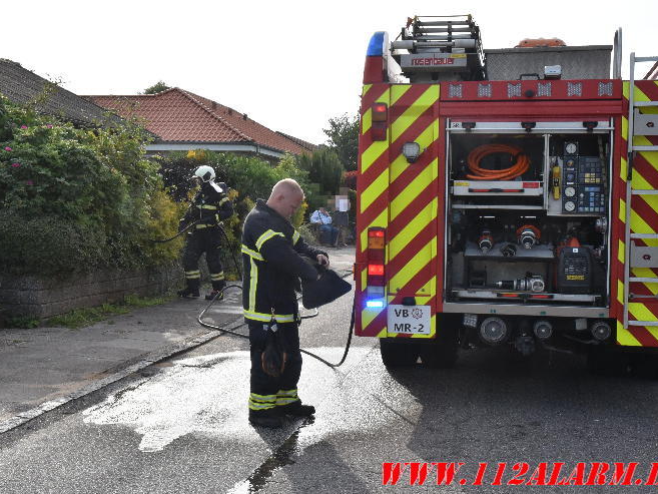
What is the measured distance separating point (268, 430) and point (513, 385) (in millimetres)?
2403

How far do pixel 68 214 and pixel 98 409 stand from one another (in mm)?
4238

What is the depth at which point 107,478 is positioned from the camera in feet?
14.5

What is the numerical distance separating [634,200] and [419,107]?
1.75 meters

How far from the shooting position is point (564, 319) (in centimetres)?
622

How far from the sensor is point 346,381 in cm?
696

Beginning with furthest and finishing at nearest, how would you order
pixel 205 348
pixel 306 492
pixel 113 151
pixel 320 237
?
pixel 320 237 > pixel 113 151 > pixel 205 348 > pixel 306 492

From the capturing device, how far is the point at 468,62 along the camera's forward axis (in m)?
7.04

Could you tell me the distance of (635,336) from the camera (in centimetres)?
596

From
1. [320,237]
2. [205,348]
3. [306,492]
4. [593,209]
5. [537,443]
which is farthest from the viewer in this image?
[320,237]

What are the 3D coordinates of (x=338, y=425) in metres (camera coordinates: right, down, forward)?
(0.06, 1.21, 5.53)

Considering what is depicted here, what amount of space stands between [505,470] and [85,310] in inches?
257

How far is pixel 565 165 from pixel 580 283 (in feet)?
3.04

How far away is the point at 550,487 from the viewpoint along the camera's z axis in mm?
4329

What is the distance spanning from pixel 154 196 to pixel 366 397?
6822 millimetres

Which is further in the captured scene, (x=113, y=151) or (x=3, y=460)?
(x=113, y=151)

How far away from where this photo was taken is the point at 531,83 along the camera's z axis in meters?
6.13

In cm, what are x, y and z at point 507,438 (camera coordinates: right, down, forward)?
(115, 124, 524)

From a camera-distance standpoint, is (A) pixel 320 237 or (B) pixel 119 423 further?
(A) pixel 320 237

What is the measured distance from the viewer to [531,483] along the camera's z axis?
4384mm

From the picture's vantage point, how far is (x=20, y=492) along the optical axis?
421 cm

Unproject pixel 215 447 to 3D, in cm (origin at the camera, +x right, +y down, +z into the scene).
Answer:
(-70, 123, 500)
